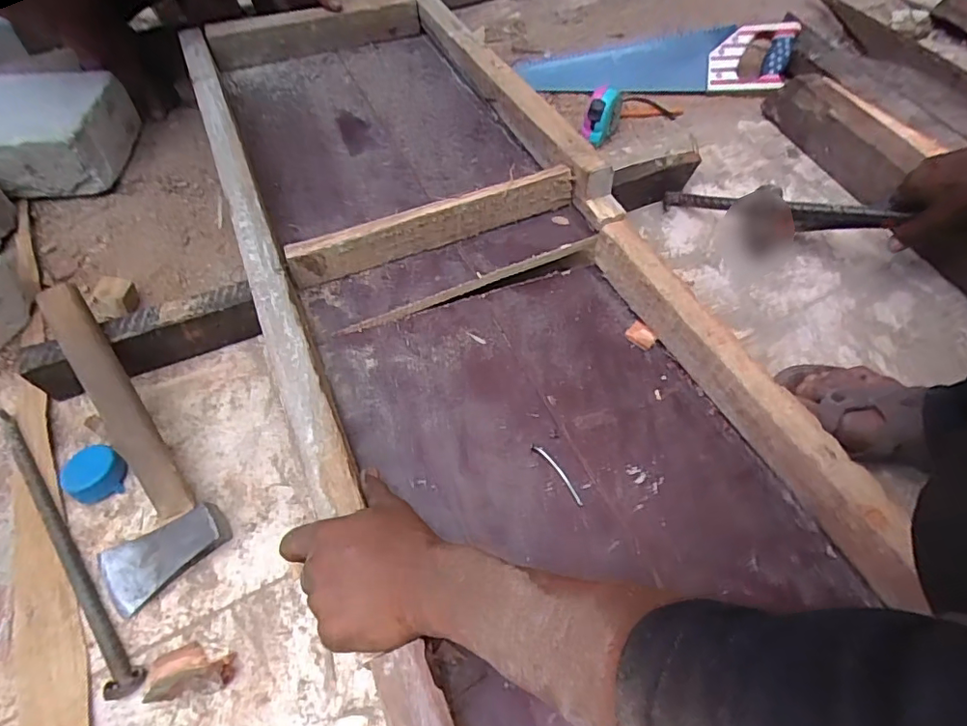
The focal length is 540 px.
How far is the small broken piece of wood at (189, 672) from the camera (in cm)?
45.0
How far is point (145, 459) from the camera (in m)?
0.515
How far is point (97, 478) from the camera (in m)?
0.538
